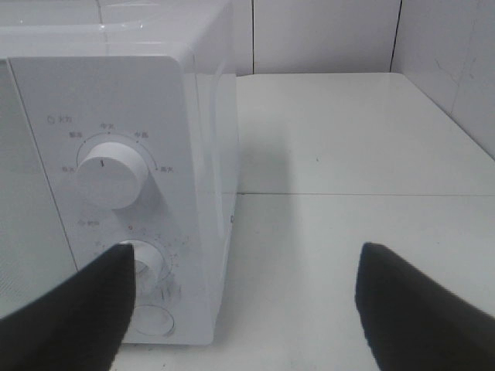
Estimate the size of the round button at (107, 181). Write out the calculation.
Real span ≈ 4.0 cm
Opposite edges: (96, 205), (126, 145)
Span in pixels = √((126 - 96)² + (205 - 145)²) = 67 px
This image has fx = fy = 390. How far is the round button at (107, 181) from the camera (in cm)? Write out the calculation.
Depth = focal length × real span / span in pixels = 390 × 4.0 / 67 = 23.3 cm
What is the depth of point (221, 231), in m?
0.36
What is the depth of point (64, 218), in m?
0.26
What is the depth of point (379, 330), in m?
0.11
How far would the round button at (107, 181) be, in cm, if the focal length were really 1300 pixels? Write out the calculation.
Depth = focal length × real span / span in pixels = 1300 × 4.0 / 67 = 77.6 cm
